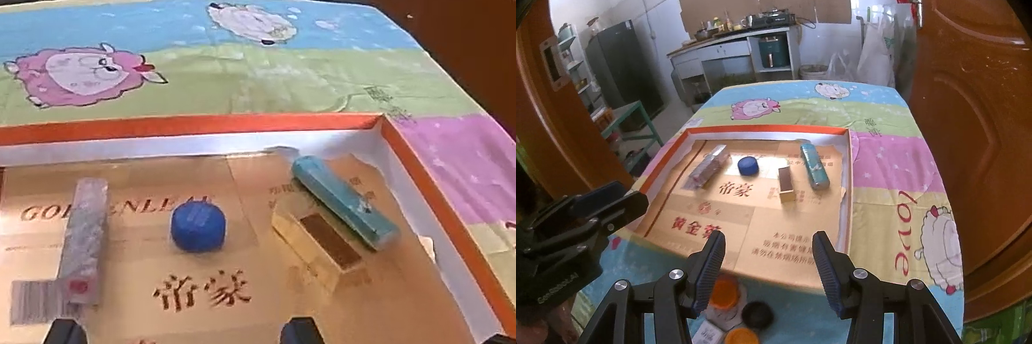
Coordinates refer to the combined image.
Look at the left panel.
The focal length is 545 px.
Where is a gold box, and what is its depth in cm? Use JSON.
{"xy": [322, 251], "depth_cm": 27.4}
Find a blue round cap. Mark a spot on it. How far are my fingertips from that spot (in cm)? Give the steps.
Where the fingertips would meet: pixel (187, 334), depth ≈ 13.1 cm
Blue round cap: pixel (198, 226), depth ≈ 29.0 cm
Forward = object depth - fingertip depth = 29.0 - 13.1 = 15.9 cm
Right of the fingertips ≈ 0.6 cm
Down from the fingertips ≈ -1.6 cm
Total distance = sqrt(forward^2 + right^2 + down^2) = sqrt(15.9^2 + 0.6^2 + (-1.6)^2) = 16.0 cm
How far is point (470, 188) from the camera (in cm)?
35.9
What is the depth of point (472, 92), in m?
0.785
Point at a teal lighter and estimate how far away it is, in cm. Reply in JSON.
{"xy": [345, 202], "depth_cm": 31.5}
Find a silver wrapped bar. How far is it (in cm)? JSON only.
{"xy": [85, 242], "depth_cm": 26.4}
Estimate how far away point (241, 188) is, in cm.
33.7
